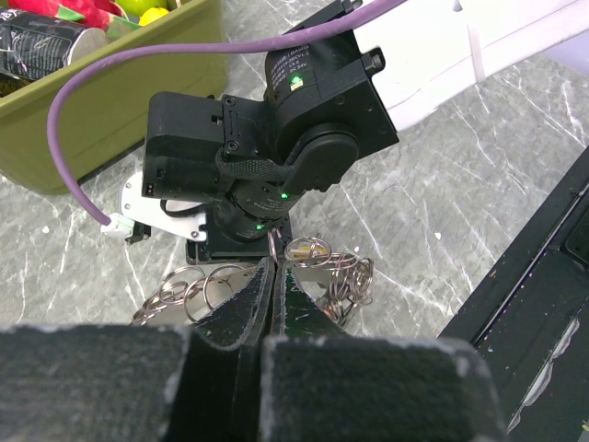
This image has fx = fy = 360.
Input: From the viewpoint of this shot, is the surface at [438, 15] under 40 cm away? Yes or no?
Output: yes
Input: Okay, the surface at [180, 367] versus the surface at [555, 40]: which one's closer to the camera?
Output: the surface at [180, 367]
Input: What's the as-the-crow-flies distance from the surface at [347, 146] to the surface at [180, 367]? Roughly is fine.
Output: around 17 cm
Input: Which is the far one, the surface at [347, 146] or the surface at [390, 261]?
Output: the surface at [390, 261]
